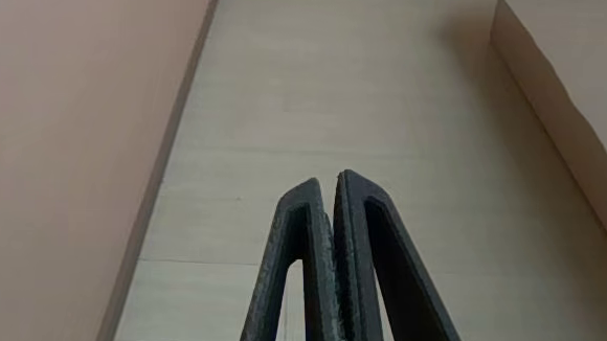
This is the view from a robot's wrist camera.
From where this photo was taken, how far away is the floor at (333, 86), in mm?
=> 1710 mm
From where this photo was taken, how far away is the surface at (551, 274), in mm?
=> 1162 mm
From where this photo was taken, how far away is the surface at (498, 279), in mm?
=> 1143 mm
From where this photo was taken, how far away is the surface at (7, 338), in mm?
=> 616 mm
From where this photo was taken, how far away is the surface at (600, 311), in mm?
=> 1093 mm
From where this photo was taken, how far away is the surface at (238, 217), in mm?
=> 1235 mm
distance camera the surface at (475, 58)
[mm]
=> 1909 mm
The surface at (167, 210) — depth, in mm?
=> 1237 mm
